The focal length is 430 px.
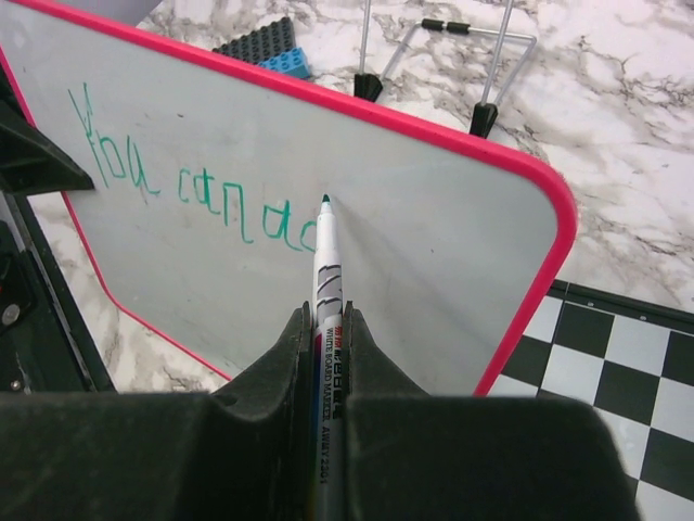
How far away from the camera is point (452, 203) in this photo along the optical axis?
0.536 ft

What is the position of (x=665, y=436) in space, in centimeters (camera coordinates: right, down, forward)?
(21.3, 11.8, 28.4)

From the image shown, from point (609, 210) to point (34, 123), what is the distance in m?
0.46

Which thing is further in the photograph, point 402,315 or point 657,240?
point 657,240

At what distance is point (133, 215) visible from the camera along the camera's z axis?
0.992 ft

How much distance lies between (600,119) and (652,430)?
278mm

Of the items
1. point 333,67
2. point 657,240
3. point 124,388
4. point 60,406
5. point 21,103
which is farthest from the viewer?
point 333,67

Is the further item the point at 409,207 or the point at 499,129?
the point at 499,129

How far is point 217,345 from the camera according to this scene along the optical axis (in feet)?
1.15

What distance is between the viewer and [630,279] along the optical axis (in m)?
0.34

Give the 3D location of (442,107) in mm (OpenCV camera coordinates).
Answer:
(102, -170, 466)

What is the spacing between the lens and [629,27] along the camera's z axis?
428 millimetres

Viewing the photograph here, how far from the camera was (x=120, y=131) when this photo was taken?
0.25m

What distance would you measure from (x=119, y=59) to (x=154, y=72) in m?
0.03

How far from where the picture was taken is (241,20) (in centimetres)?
64.4

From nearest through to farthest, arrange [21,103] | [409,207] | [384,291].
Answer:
[409,207] → [384,291] → [21,103]

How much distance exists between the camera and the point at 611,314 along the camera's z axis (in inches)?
12.67

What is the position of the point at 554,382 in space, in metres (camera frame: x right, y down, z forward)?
(0.154, 0.090, 0.317)

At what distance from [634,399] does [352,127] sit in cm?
28.2

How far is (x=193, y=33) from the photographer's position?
67.5 cm

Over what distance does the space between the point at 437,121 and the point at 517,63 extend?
10.2 centimetres

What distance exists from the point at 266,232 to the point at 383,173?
8.9 cm

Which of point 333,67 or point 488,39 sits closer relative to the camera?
point 488,39
